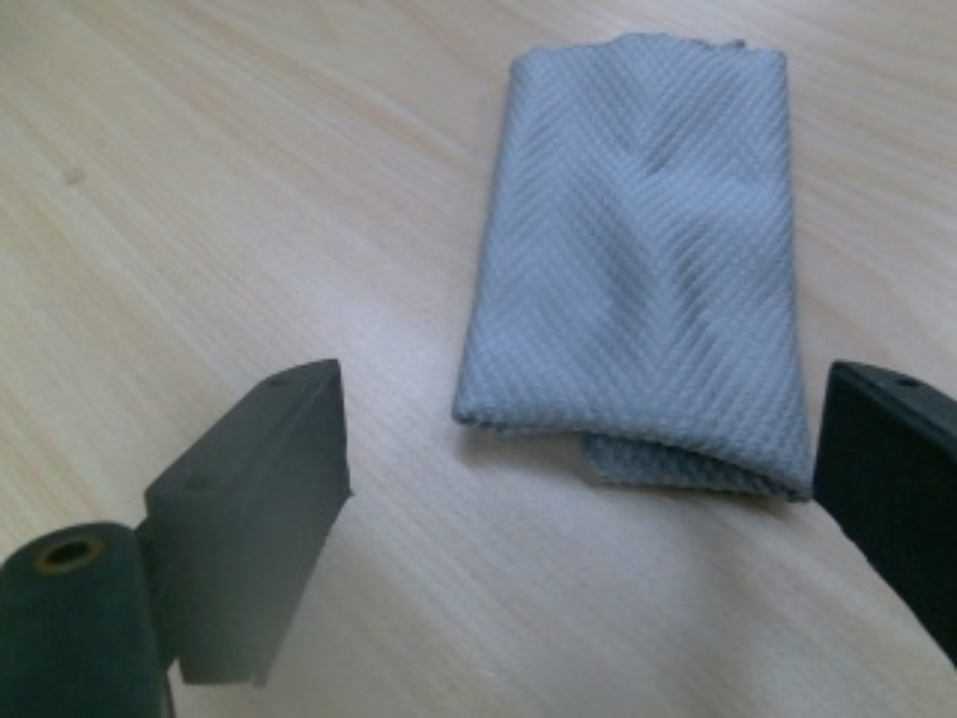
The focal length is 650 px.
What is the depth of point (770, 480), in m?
0.13
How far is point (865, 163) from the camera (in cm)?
18.4
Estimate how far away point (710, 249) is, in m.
0.15
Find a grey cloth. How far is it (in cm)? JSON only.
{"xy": [632, 336], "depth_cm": 13.3}
